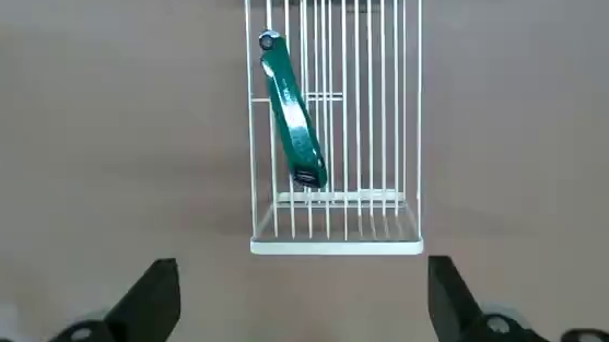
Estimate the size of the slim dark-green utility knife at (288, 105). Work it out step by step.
Actual size ≈ 16.8 cm
Opposite edges: (266, 30), (313, 187)
Apparent size = √((313 - 266)² + (187 - 30)²) = 164 px
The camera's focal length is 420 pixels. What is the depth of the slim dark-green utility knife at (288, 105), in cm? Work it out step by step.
Depth = focal length × actual size / apparent size = 420 × 16.8 / 164 = 43.0 cm
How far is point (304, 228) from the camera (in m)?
0.604
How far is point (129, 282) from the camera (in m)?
0.632
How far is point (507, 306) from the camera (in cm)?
60.7
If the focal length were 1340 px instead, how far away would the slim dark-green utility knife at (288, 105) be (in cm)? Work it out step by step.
Depth = focal length × actual size / apparent size = 1340 × 16.8 / 164 = 137.3 cm
